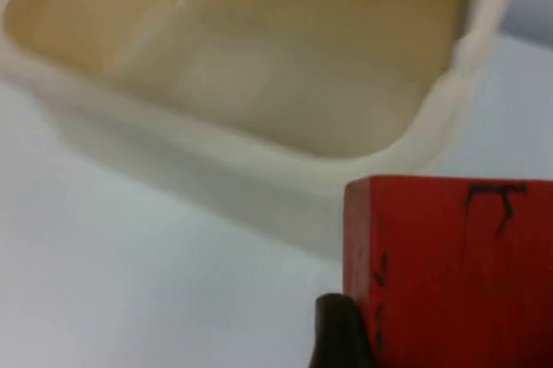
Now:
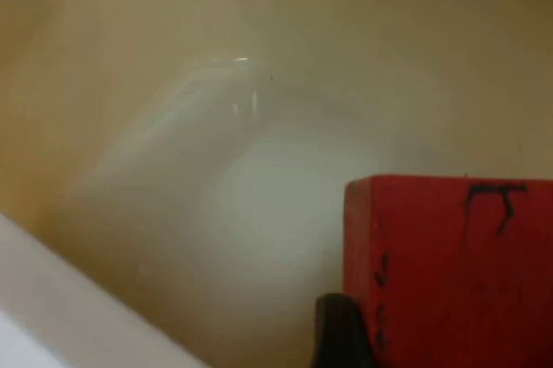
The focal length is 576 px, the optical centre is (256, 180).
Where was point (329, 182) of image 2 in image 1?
[257, 63]
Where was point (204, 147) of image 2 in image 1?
[174, 52]
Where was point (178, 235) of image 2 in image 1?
[165, 105]
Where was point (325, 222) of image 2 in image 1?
[256, 86]
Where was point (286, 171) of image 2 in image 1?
[229, 59]
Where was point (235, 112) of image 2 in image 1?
[192, 28]
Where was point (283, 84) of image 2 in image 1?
[222, 6]
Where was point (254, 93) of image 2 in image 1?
[203, 14]
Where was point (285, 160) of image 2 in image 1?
[227, 53]
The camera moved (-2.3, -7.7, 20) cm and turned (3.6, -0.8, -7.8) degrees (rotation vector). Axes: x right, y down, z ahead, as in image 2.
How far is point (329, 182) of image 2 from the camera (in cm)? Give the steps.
In image 1: (257, 63)
Lens distortion: small
With the camera's turn undone = (257, 63) rotated by (-3.6, 0.8, 7.8) degrees = (278, 102)
Shift in y = 102 - 182 = -80 px
Pixels from centre = 102 - 180 = -78 px
Depth = (focal length * move down - pixels from centre * move ahead) / shift = (576 * (-7.7) - (-78) * 20) / (-80) = (-4435.2 - (-1560)) / (-80) = -2875.2 / (-80) = 35.9 cm
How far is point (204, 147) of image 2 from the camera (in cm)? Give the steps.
In image 1: (174, 52)
Lens distortion: small
With the camera's turn undone = (174, 52) rotated by (-3.6, 0.8, 7.8) degrees = (199, 80)
Shift in y = 80 - 147 = -67 px
Pixels from centre = 80 - 180 = -100 px
Depth = (focal length * move down - pixels from centre * move ahead) / shift = (576 * (-7.7) - (-100) * 20) / (-67) = (-4435.2 - (-2000)) / (-67) = -2435.2 / (-67) = 36.3 cm
